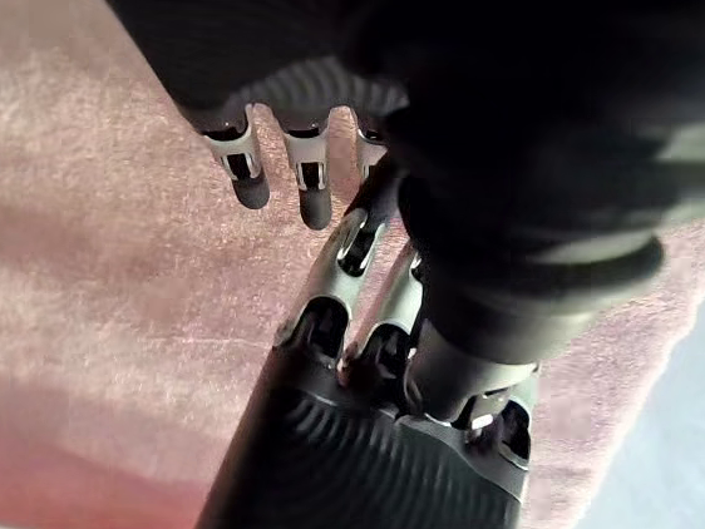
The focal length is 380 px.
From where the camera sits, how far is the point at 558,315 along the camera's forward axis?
0.198 ft

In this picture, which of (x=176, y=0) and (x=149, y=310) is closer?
(x=176, y=0)

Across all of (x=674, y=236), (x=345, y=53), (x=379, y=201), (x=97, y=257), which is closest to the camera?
(x=345, y=53)

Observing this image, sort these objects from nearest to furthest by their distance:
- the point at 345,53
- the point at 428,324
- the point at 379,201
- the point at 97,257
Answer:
the point at 345,53, the point at 428,324, the point at 379,201, the point at 97,257

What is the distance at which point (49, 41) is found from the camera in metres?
0.18

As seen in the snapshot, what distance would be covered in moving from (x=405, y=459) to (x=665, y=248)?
15.6 centimetres

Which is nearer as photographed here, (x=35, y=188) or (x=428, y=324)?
(x=428, y=324)

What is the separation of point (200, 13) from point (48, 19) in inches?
7.12

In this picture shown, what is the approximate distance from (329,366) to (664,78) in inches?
3.21

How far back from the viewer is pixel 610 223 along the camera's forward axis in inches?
1.97

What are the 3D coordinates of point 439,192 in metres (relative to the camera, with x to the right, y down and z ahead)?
(0.014, -0.011, 0.058)

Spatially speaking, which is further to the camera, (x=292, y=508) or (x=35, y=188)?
(x=35, y=188)

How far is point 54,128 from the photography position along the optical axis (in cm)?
19.9

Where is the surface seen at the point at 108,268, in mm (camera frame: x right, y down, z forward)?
(-142, 3, 224)

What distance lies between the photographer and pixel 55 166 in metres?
0.20

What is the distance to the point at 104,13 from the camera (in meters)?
0.18

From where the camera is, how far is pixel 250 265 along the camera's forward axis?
0.22m

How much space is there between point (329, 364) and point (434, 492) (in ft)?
0.12

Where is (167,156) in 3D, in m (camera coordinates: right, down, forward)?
(-0.098, -0.058, 0.204)

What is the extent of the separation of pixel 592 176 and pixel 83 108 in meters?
0.23

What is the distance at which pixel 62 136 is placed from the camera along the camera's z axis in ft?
0.66

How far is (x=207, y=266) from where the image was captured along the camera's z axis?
22.3cm

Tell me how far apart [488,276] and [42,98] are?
23.9 cm
